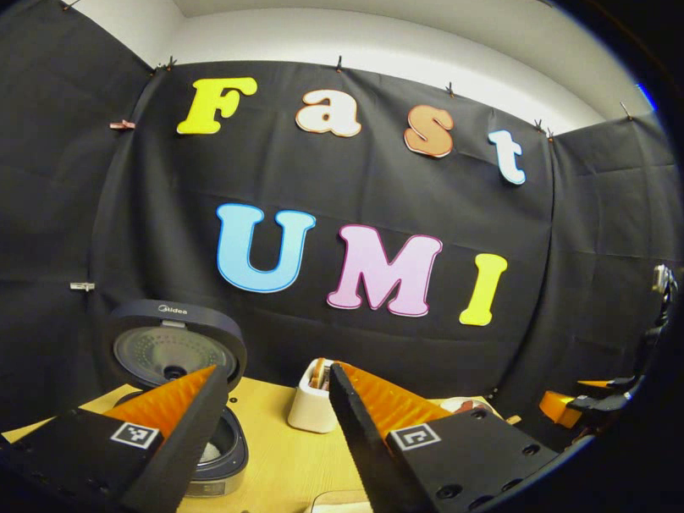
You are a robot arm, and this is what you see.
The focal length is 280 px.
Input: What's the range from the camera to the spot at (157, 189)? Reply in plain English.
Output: Depth: 81.1 centimeters.
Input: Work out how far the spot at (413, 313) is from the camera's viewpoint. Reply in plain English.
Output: I'd say 89.0 centimeters.
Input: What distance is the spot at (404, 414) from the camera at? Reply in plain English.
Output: 9.3 centimeters from the camera.
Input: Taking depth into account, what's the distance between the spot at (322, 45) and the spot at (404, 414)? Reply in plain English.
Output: 137.3 centimeters or so.
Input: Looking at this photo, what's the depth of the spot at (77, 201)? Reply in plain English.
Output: It's roughly 61.9 centimeters from the lens.
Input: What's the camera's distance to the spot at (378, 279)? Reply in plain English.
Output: The depth is 87.7 centimeters.
